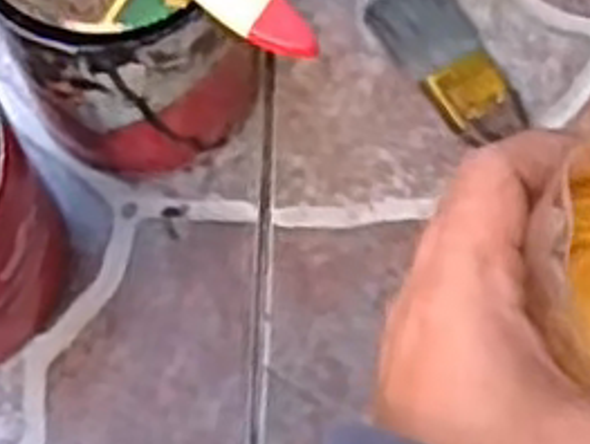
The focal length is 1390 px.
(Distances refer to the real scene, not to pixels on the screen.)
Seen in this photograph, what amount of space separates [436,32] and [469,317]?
0.286 m

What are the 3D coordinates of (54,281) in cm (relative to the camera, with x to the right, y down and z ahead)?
(-9.8, 2.4, 57.1)

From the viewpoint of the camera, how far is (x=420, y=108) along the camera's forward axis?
1.985 feet

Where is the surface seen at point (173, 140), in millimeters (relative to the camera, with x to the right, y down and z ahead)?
(-49, -33, 562)

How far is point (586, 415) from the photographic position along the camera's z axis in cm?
33.3

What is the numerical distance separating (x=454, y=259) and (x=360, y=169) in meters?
0.246

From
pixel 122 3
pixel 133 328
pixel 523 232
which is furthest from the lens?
pixel 133 328

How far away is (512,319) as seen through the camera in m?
0.343

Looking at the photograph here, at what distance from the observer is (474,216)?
35.8 cm

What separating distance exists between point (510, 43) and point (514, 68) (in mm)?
12

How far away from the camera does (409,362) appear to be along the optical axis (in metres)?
0.349

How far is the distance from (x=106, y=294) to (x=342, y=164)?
0.114 m

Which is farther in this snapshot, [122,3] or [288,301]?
[288,301]

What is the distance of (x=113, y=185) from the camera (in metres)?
0.593

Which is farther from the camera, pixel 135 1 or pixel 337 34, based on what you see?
pixel 337 34

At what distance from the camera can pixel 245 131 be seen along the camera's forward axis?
59.7cm

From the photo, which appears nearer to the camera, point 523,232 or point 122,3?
point 523,232

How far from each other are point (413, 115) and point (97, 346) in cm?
16.7

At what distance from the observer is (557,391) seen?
1.106 feet

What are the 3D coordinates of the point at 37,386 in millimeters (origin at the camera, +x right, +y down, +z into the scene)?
(-104, 66, 568)

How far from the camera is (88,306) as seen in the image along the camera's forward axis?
57.4cm

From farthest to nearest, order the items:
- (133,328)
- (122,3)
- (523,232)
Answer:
(133,328) > (122,3) > (523,232)

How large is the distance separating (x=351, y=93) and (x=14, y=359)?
182 mm
